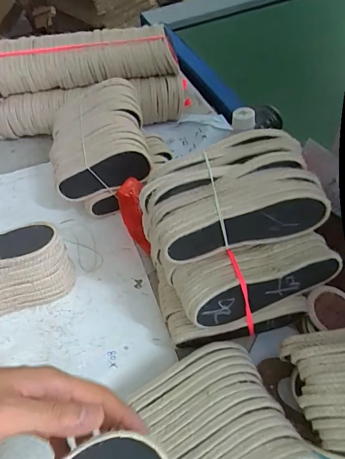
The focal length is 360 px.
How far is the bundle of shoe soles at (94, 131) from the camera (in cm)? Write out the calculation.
Edges: (90, 86), (114, 190)
Physical size ~ 18.3 cm
Apparent size = sqrt((114 - 90)**2 + (190 - 86)**2) = 107 px
Distance from the camera = focal length * physical size / apparent size = 360 * 18.3 / 107 = 61.6 cm
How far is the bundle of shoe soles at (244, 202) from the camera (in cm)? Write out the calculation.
Edges: (143, 226), (318, 180)
Physical size ~ 20.3 cm
Apparent size = sqrt((318 - 143)**2 + (226 - 180)**2) = 181 px
Distance from the camera = focal length * physical size / apparent size = 360 * 20.3 / 181 = 40.4 cm
